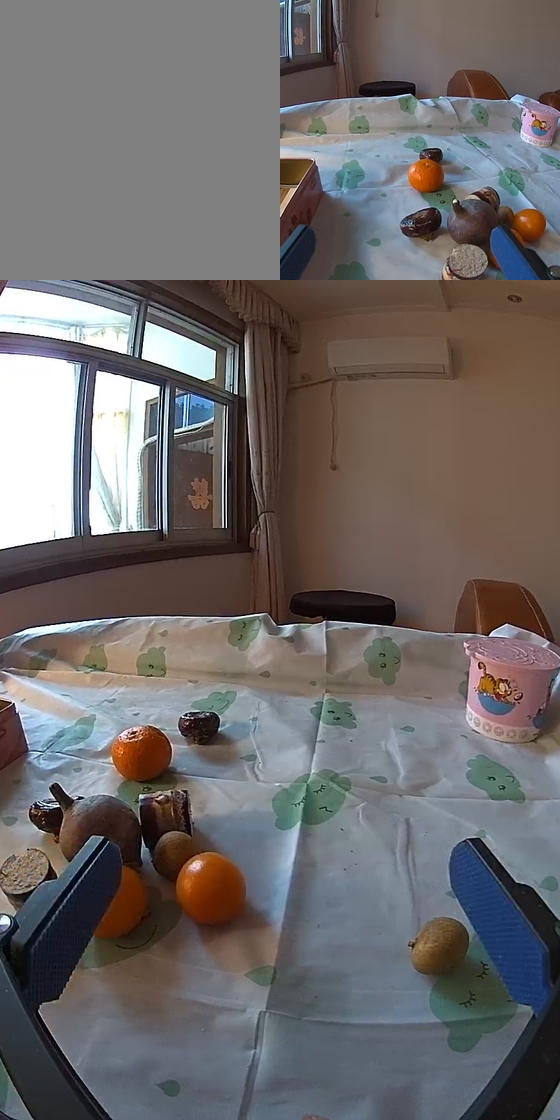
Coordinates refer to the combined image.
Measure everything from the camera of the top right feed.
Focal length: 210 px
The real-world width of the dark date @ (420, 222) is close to 37 millimetres.
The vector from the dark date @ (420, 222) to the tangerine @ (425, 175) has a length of 80 millimetres.
